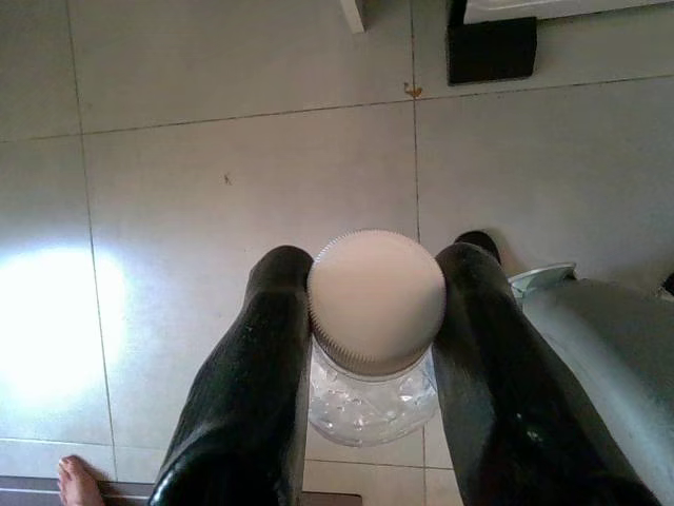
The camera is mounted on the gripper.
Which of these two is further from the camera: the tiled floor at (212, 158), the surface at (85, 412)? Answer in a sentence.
Comparing the tiled floor at (212, 158) with the surface at (85, 412), the object at greater depth is the surface at (85, 412).
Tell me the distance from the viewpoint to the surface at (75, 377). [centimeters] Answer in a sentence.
The depth of the surface at (75, 377) is 81.2 cm.
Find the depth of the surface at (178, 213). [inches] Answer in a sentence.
From the viewpoint of this photo, the surface at (178, 213) is 28.5 in away.
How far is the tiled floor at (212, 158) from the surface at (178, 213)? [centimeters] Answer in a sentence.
Between the tiled floor at (212, 158) and the surface at (178, 213), the distance is 11.1 cm.
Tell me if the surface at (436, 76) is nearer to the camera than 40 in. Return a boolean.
True
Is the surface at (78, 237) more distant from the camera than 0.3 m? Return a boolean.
True
